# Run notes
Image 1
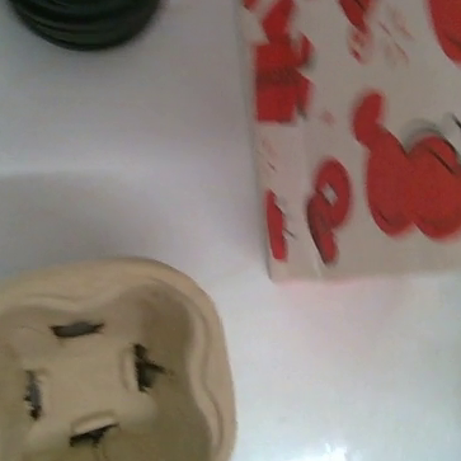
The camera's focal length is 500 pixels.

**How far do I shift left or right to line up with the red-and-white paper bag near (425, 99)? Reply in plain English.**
Roughly 6.8 cm right.

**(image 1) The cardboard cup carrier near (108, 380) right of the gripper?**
no

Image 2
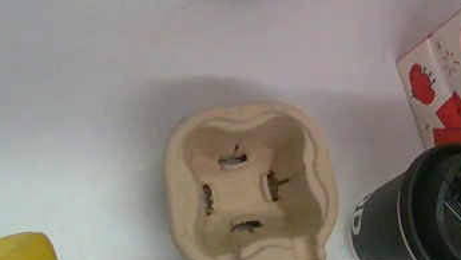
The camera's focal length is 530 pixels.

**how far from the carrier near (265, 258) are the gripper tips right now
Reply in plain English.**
Close to 23.5 cm.

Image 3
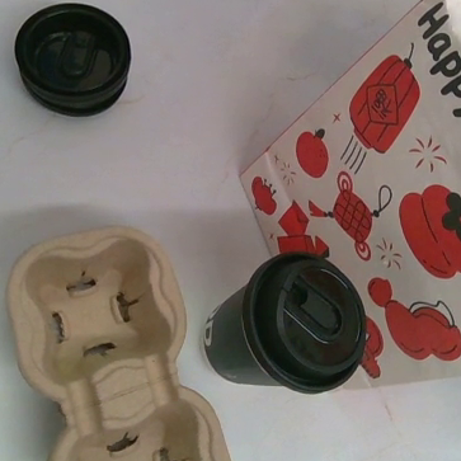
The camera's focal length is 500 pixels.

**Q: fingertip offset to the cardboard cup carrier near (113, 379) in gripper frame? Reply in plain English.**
Travel 6.8 cm left, 16.4 cm down and 15.3 cm forward.

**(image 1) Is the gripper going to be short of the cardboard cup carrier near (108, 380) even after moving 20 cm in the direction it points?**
no

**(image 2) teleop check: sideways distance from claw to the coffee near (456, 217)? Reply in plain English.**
Maybe 8.0 cm right.

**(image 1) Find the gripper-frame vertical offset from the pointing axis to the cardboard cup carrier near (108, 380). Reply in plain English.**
Approximately 10.3 cm down.

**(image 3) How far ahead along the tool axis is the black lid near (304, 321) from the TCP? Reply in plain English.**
I'd say 16.8 cm.

